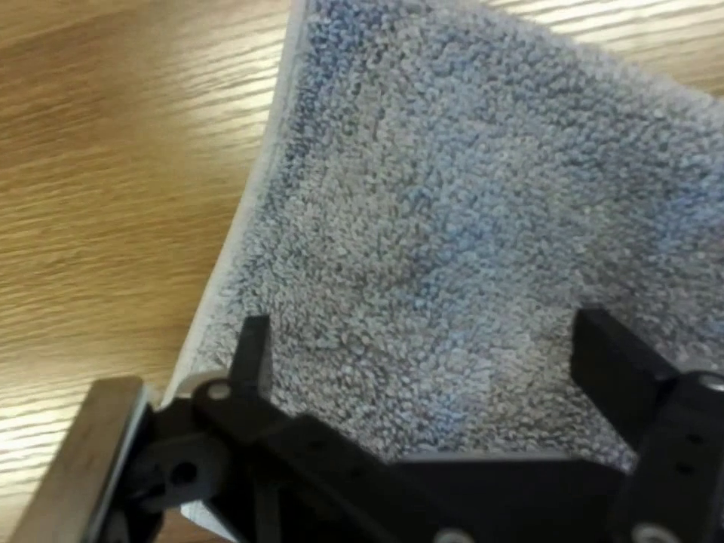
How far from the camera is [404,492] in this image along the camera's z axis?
0.250 ft

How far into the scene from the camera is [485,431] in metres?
0.181

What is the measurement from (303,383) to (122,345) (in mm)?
76

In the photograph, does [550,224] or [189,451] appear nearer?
[189,451]

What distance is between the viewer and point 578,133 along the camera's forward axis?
174 millimetres

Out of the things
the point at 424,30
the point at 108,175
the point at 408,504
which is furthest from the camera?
the point at 108,175

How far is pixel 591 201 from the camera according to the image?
0.576 ft

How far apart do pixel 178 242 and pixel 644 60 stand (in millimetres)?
165

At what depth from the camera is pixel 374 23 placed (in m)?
0.179

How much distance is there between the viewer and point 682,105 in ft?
0.551

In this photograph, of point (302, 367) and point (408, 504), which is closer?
point (408, 504)

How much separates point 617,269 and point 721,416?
7.7 centimetres

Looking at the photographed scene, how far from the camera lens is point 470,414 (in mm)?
182

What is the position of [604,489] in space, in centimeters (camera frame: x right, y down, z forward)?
(3.8, 3.5, 9.0)

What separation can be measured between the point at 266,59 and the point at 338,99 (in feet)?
0.104

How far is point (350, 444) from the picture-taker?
0.090m

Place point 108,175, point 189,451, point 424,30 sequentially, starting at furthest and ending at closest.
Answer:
point 108,175 → point 424,30 → point 189,451

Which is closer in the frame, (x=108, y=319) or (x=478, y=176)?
(x=478, y=176)

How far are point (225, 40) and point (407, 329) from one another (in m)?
0.120

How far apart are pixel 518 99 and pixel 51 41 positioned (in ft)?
0.570

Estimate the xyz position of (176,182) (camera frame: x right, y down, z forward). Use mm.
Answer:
(-69, -33, 201)

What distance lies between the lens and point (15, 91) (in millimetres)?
210

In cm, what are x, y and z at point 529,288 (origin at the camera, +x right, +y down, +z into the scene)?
(5.3, 0.5, 18.0)
